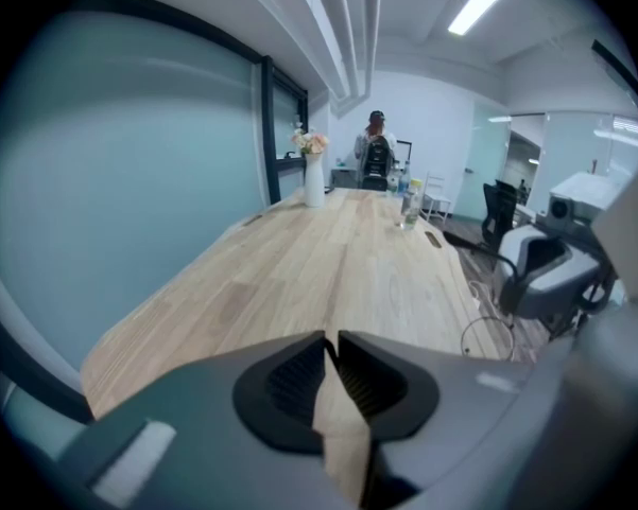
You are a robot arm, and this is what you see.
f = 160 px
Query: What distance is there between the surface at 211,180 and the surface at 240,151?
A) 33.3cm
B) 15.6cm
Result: A) 33.3cm
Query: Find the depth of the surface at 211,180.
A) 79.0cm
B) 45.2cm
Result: A) 79.0cm
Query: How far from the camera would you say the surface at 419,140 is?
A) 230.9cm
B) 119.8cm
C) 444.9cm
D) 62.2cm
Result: A) 230.9cm
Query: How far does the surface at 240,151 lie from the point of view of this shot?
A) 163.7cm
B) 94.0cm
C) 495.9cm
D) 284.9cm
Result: B) 94.0cm
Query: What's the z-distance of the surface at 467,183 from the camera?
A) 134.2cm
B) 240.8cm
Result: B) 240.8cm
